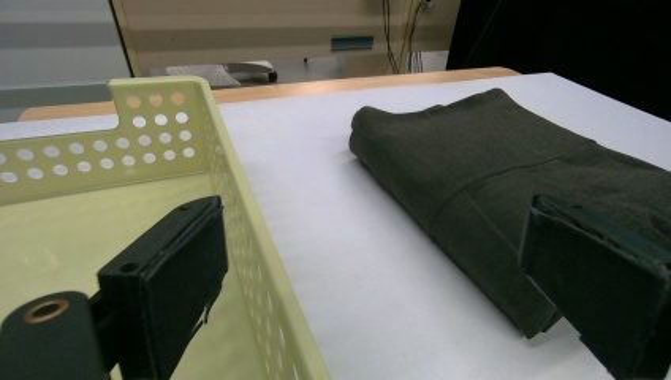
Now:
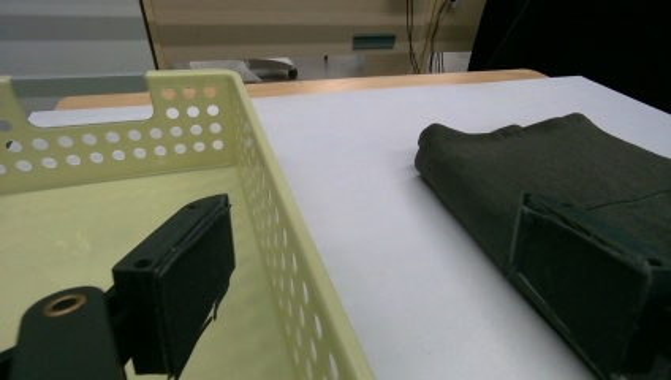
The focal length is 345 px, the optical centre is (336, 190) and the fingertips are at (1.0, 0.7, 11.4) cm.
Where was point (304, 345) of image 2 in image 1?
[272, 356]
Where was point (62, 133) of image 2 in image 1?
[22, 146]
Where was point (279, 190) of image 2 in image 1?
[243, 198]
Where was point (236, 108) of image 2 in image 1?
[205, 115]
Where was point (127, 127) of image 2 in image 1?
[92, 137]
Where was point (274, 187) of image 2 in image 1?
[239, 195]
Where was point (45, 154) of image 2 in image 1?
[3, 168]
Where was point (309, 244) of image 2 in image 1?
[272, 252]
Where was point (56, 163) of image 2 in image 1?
[16, 178]
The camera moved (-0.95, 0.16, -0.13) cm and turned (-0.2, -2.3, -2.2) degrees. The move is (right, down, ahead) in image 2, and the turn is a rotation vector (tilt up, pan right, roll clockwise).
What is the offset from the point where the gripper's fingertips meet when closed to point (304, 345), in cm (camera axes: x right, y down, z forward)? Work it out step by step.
Same point in image 1: (272, 356)
Lens distortion: small
Without the rotation = (272, 356) rotated by (0.2, 2.3, 2.2) degrees = (280, 351)
Shift in x = 280 - 304 = -24 px
Pixels from centre = 280 - 336 = -56 px
Depth = (focal length · move right - pixels from centre · move ahead) / shift = (345 · (-0.95) - (-56) · (-0.13)) / (-24) = (-327.75 - 7.28) / (-24) = -335.03 / (-24) = 14.0 cm
Right of the camera = (x - centre x) · depth / focal length = (304 - 336) · 14.0 / 345 = -1.3 cm
Down from the camera = (y - centre y) · depth / focal length = (345 - 190) · 14.0 / 345 = 6.3 cm
Offset = (right, down, depth) - fingertips = (-1.3, 6.3, 14.0) - (1.0, 0.7, 11.4) = (-2.3, 5.6, 2.6) cm
Between the fingers? no
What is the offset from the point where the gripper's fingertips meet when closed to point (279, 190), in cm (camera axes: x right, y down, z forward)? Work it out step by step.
Same point in image 1: (243, 198)
Lens distortion: small
Without the rotation = (243, 198) rotated by (0.2, 2.3, 2.2) degrees = (257, 193)
Shift in x = 257 - 279 = -22 px
Pixels from centre = 257 - 336 = -79 px
Depth = (focal length · move right - pixels from centre · move ahead) / shift = (345 · (-0.95) - (-79) · (-0.13)) / (-22) = (-327.75 - 10.27) / (-22) = -338.02 / (-22) = 15.4 cm
Right of the camera = (x - centre x) · depth / focal length = (279 - 336) · 15.4 / 345 = -2.5 cm
Down from the camera = (y - centre y) · depth / focal length = (190 - 190) · 15.4 / 345 = 0.0 cm
Offset = (right, down, depth) - fingertips = (-2.5, 0.0, 15.4) - (1.0, 0.7, 11.4) = (-3.5, -0.7, 4.0) cm
Between the fingers? no
